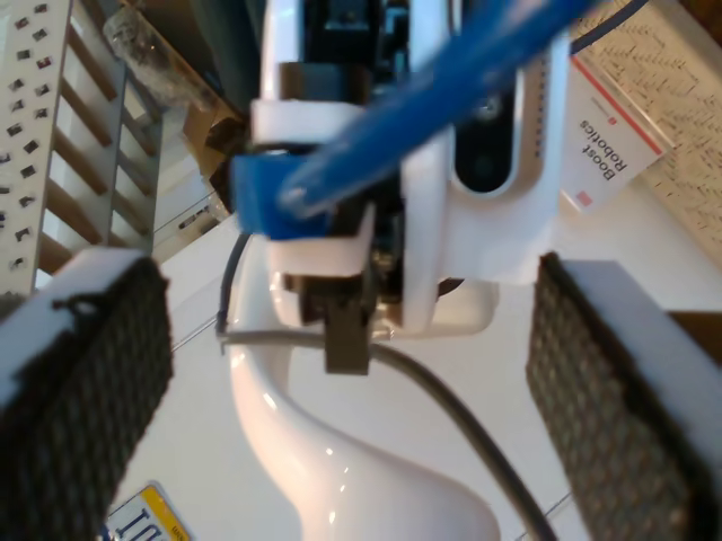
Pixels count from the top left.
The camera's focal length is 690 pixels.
[INFO] closest between pixel (x=12, y=109) and pixel (x=160, y=183): Pixel (x=12, y=109).
[INFO] sensor-to-pixel (x=254, y=516) distance: 126 centimetres.
[INFO] pixel (x=375, y=417) distance to camera: 133 centimetres.
[INFO] distance pixel (x=375, y=417) to pixel (x=160, y=183): 224 centimetres.
[INFO] distance from camera to pixel (x=581, y=236): 144 centimetres.
[INFO] pixel (x=635, y=90) distance to camera: 137 centimetres.
[INFO] pixel (x=148, y=69) observed depth: 250 centimetres.
